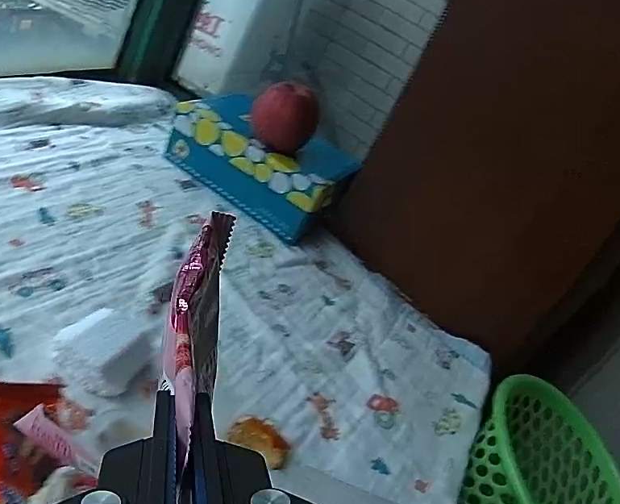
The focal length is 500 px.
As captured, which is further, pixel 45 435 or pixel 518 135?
pixel 518 135

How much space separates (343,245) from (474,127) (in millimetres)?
231

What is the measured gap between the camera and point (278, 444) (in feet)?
1.12

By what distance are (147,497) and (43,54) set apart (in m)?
0.77

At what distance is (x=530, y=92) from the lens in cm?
50.9

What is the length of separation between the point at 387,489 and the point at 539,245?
337 millimetres

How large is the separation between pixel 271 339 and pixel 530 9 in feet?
1.52

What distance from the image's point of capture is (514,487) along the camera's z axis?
375 mm

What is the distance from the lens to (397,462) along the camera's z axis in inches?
15.76

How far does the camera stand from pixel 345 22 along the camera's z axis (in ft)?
4.04

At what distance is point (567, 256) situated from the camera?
0.54 metres

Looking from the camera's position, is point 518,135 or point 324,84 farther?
point 324,84

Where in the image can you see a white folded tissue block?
(108,351)

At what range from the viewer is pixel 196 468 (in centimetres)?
8.8

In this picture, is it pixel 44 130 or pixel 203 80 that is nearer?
pixel 44 130

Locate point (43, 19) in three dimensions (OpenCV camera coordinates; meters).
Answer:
(-0.372, -0.359, 0.604)

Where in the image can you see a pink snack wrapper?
[197, 315]

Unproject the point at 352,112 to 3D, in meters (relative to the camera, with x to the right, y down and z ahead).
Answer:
(0.127, -0.370, 1.303)

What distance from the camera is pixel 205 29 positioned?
40.62 inches
